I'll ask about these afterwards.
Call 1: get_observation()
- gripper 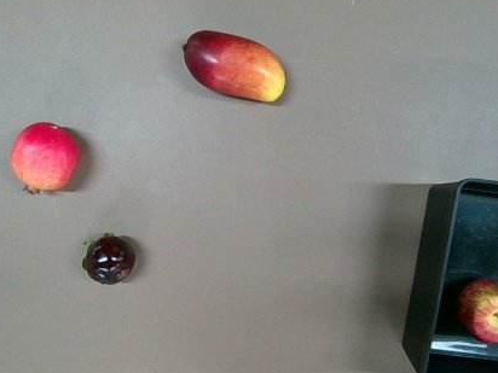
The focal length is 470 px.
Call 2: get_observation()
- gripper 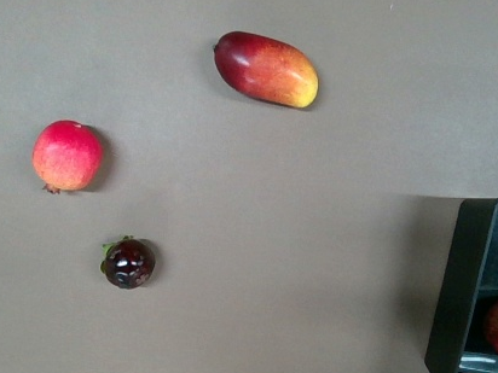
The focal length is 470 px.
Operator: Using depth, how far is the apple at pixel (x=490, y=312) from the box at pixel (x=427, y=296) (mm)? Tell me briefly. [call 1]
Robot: About 76 mm apart.
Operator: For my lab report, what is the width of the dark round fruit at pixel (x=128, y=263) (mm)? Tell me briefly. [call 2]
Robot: Probably around 58 mm.
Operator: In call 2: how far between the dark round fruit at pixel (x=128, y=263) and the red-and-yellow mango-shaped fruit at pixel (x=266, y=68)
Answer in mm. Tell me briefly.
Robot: approx 268 mm
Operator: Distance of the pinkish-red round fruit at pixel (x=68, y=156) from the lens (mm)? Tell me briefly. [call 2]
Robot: That's 508 mm.
